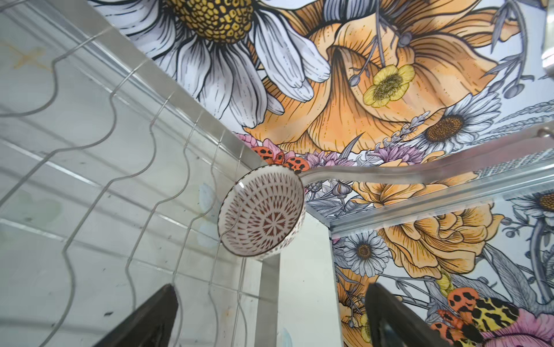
farther object (the surface at [181, 273] | the dark petal bowl seen at [260, 216]): The dark petal bowl seen at [260, 216]
farther object (the surface at [215, 31] | the surface at [338, 137]): The surface at [338, 137]
farther object (the surface at [419, 141] | the surface at [352, 265]): The surface at [352, 265]
